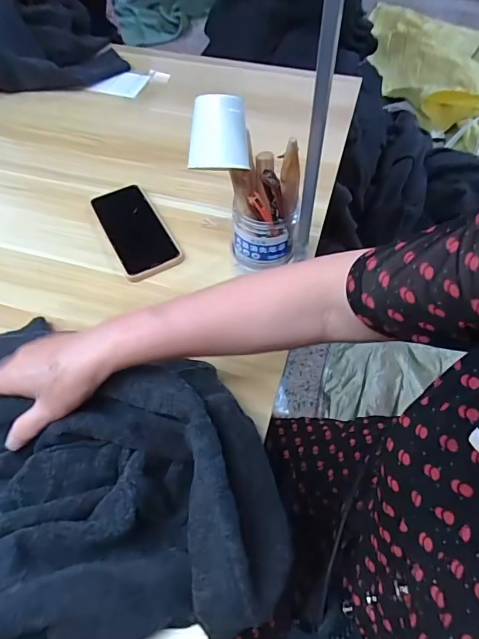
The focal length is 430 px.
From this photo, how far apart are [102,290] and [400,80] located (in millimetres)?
2088

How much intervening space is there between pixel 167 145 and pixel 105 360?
17.61 inches

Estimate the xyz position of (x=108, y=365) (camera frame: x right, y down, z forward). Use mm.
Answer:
(-103, 36, 340)

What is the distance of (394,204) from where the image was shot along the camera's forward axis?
1.346 m

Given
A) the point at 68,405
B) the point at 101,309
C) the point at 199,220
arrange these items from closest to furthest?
the point at 68,405 → the point at 101,309 → the point at 199,220

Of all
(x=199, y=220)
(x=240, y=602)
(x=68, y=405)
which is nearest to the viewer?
(x=240, y=602)

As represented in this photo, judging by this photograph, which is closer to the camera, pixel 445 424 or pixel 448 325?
pixel 445 424

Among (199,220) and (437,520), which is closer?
(437,520)

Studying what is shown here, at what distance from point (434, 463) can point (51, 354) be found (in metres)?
0.280

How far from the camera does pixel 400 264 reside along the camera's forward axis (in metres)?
0.285

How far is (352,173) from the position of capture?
1270 mm

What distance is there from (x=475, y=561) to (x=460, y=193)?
4.453ft

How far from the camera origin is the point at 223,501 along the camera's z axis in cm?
32.1

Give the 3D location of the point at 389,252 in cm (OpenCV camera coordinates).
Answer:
(10.5, -4.7, 30.0)

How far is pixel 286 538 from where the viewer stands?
0.347m

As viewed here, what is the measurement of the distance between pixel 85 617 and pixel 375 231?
1.245 metres

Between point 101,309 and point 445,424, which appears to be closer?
point 445,424

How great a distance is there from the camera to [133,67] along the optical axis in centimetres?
79.6

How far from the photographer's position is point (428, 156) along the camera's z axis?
4.568 feet

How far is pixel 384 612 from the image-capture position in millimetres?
306

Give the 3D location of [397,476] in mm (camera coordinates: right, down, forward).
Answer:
(101, 100, 278)

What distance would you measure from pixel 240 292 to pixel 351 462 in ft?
0.954

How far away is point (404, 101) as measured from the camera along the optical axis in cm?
189.5
